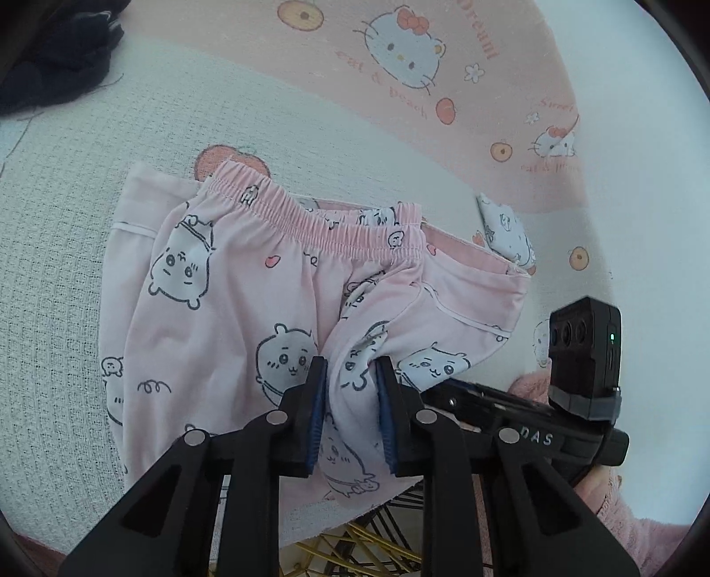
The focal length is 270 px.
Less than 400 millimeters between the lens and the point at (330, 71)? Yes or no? Yes.
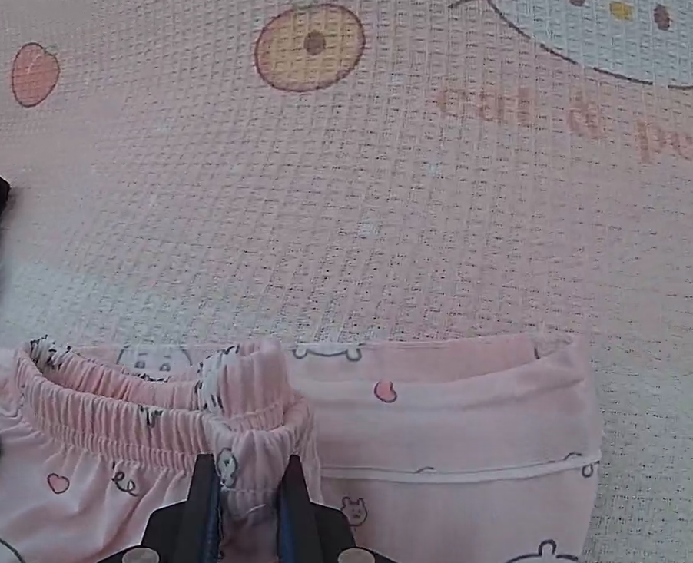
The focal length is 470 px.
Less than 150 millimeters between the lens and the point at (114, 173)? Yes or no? No.
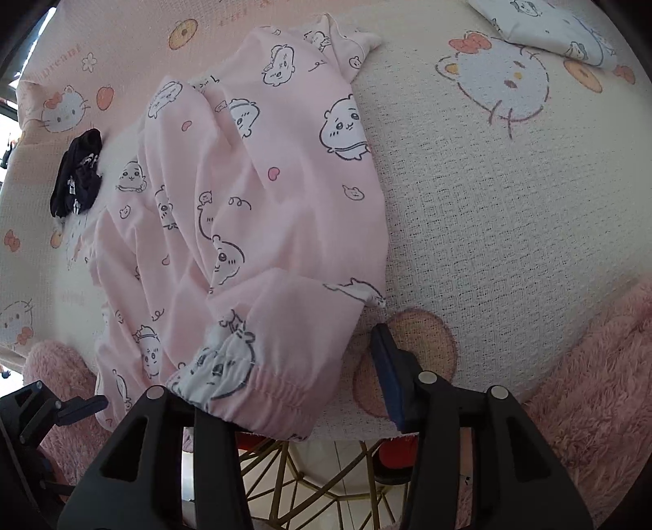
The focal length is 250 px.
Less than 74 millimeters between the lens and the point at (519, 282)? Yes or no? No.
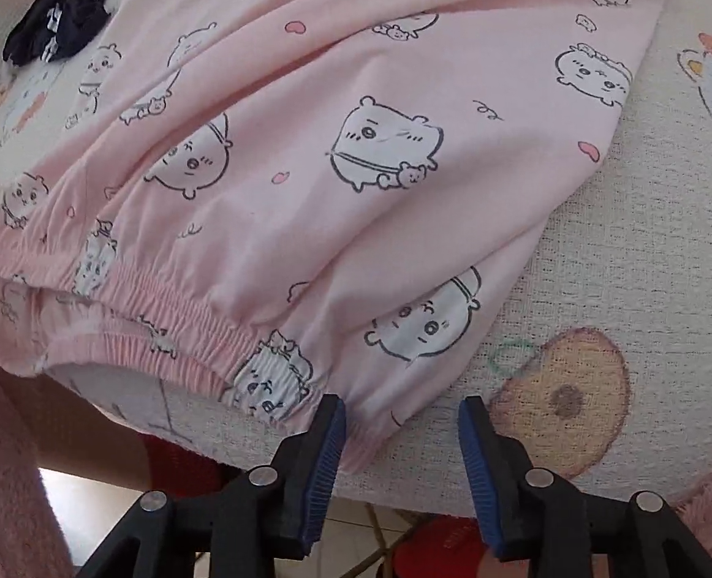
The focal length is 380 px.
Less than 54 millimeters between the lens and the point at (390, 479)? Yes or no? No.
